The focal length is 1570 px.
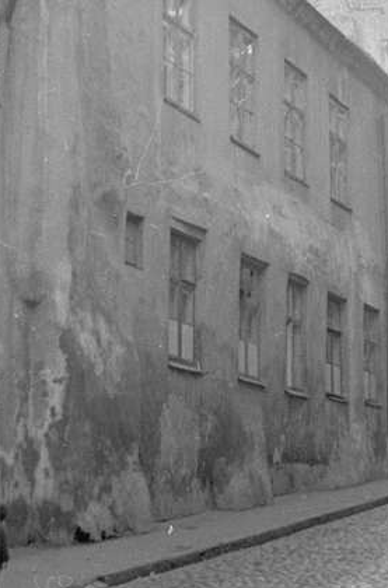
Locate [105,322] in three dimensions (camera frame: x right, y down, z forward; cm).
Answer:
(-91, 29, 1619)

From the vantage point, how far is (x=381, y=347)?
27.1 meters

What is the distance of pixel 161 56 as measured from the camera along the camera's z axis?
1828 cm

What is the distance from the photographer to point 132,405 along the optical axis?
16.6 m

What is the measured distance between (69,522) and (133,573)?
7.33ft

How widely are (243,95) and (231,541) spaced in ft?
25.0

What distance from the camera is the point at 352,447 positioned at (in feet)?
81.1

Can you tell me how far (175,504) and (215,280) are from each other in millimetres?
3063

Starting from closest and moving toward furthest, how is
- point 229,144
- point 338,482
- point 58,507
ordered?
point 58,507 < point 229,144 < point 338,482

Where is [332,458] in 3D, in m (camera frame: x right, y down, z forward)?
(2.07, 2.45, 23.71)

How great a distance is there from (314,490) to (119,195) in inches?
299

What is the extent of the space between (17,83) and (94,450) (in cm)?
376

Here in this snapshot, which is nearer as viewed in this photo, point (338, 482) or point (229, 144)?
point (229, 144)

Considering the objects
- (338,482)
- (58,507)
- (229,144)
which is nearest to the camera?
(58,507)

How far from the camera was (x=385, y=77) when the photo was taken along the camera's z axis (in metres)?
27.3

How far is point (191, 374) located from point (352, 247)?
24.5ft

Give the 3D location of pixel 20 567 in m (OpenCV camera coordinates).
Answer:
(-1.45, 2.28, 13.31)

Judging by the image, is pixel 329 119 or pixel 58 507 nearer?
pixel 58 507

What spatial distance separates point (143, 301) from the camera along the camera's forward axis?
57.5ft

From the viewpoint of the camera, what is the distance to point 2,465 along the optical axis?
1495 centimetres

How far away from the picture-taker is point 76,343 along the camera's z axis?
15.7 metres

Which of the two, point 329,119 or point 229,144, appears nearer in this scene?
point 229,144

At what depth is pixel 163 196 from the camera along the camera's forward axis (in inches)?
710
